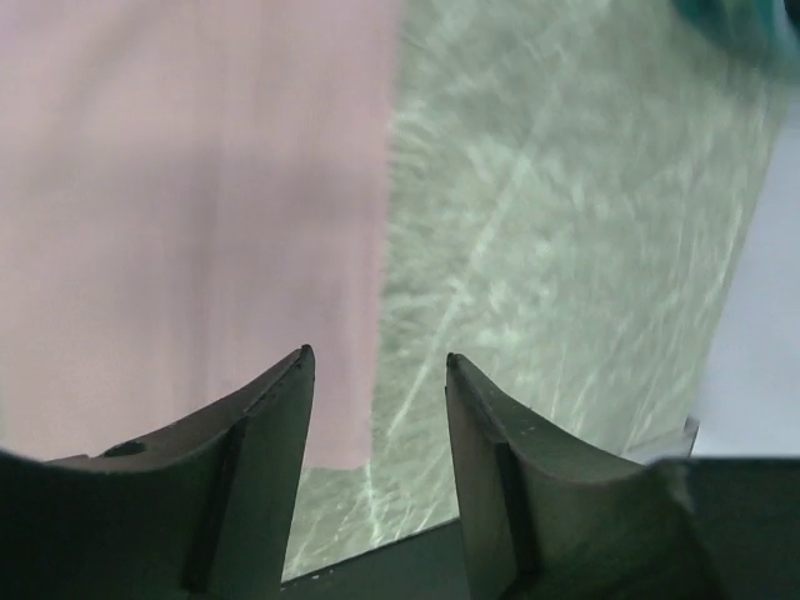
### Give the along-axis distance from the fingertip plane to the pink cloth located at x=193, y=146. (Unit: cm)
roughly 12.2 cm

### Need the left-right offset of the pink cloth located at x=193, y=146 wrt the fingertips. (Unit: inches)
left: 3.7 in

